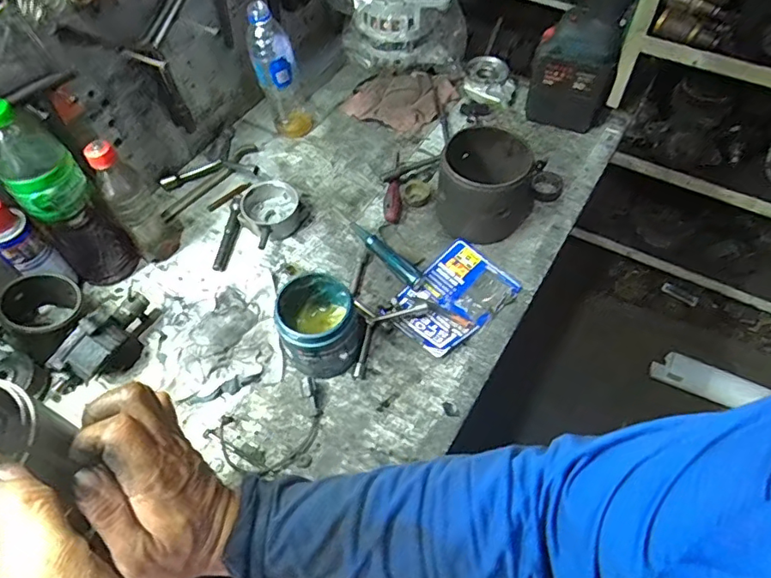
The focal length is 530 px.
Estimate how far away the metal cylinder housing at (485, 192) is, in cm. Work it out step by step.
Edges: (483, 125), (483, 245)
Actual size across the line of sight ≈ 16.7 cm
Size in the image = 245 - 125 = 120 px
Depth = focal length * actual size / size in the image = 530 * 16.7 / 120 = 73.8 cm
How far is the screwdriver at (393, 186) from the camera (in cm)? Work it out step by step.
Edges: (396, 152), (396, 224)
Actual size across the line of sight ≈ 10.9 cm
Size in the image = 224 - 152 = 72 px
Depth = focal length * actual size / size in the image = 530 * 10.9 / 72 = 80.2 cm
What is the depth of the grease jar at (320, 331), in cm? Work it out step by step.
Edges: (319, 272), (319, 379)
Actual size across the line of sight ≈ 12.8 cm
Size in the image = 379 - 272 = 107 px
Depth = focal length * actual size / size in the image = 530 * 12.8 / 107 = 63.4 cm
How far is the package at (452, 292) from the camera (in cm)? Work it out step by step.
Edges: (410, 337), (491, 261)
Actual size across the line of sight ≈ 14.8 cm
Size in the image = sqrt((491 - 410)^2 + (337 - 261)^2) = 111 px
Depth = focal length * actual size / size in the image = 530 * 14.8 / 111 = 70.7 cm
